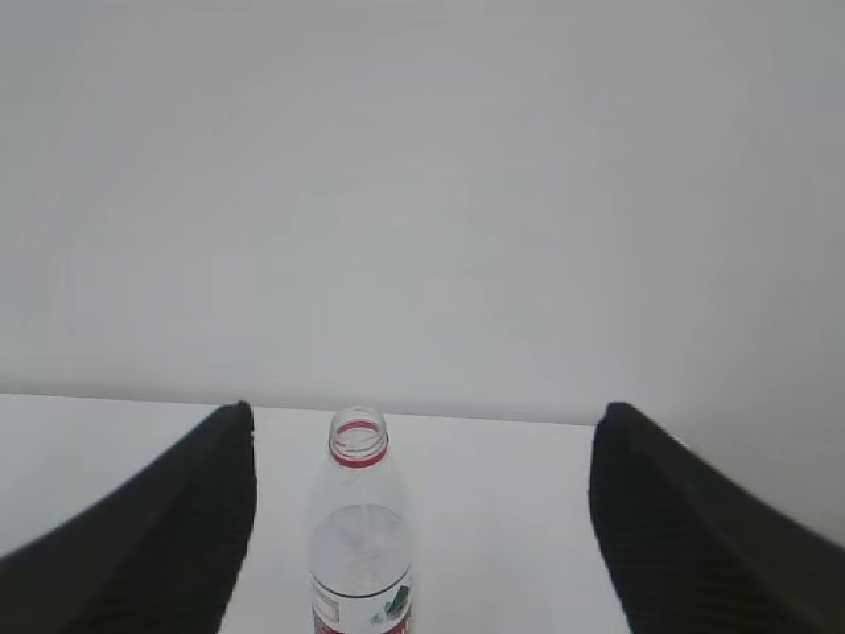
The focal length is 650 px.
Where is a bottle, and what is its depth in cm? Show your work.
Pixel: (362, 538)
Endpoints: (306, 520), (407, 520)
Apparent size = 407 − 306 = 101 px
True size ≈ 5.6 cm
Distance from the camera = focal length × true size / apparent size = 650 × 5.6 / 101 = 36.0 cm
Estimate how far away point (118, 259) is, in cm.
59.0
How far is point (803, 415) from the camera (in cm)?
64.7
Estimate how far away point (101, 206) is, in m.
0.56
